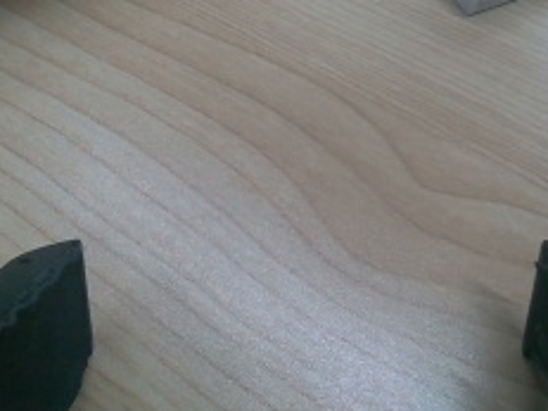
<question>Give an estimate of the distance between the spot at pixel (397, 324) and the spot at pixel (451, 98). [inches] Reply in plain English.</question>
<answer>approx 2.5 inches</answer>
<question>Is the spot at pixel (190, 186) more than 10 inches from where the picture was taken?</question>
<answer>no</answer>
<question>Need depth of the spot at pixel (518, 10) from the camera. [inches] Reply in plain English.</question>
<answer>Depth: 5.9 inches.</answer>
<question>Of the spot at pixel (394, 169) and the spot at pixel (74, 17), which one is farther from the camera? Reply in plain English.</question>
<answer>Probably the spot at pixel (74, 17).</answer>
